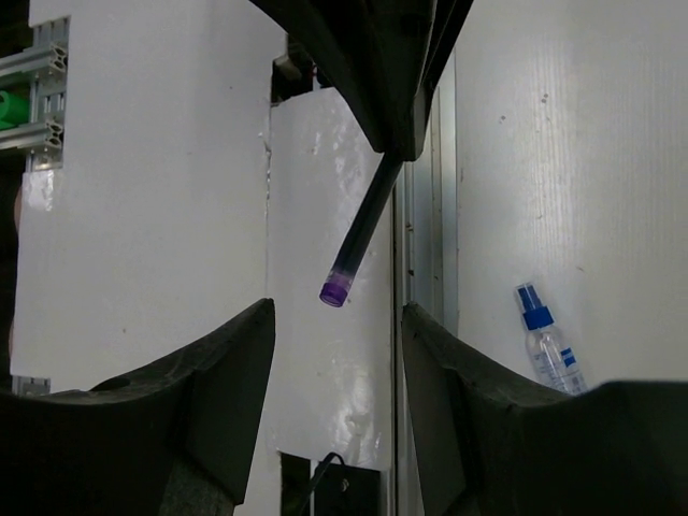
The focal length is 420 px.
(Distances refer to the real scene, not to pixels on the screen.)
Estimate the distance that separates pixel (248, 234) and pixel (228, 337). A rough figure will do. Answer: approx 42 cm
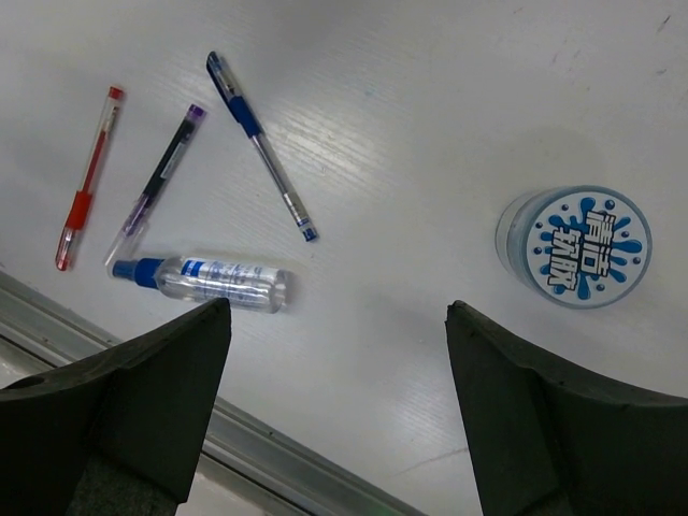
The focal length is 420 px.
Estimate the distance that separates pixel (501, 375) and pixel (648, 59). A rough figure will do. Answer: approx 27 cm
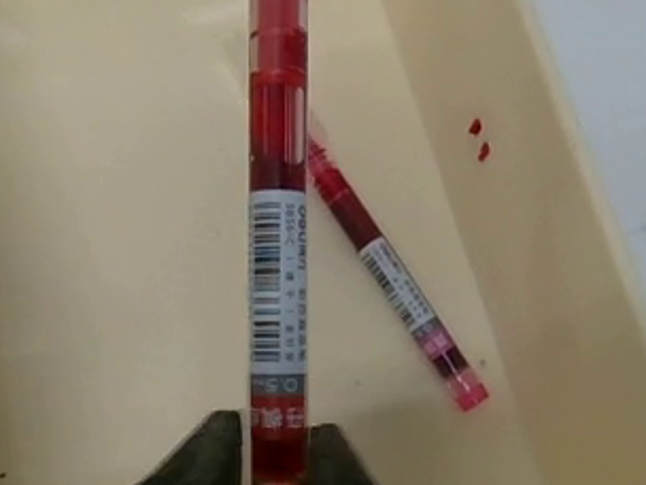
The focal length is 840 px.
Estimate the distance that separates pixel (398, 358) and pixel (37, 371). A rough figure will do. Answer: approx 11 cm
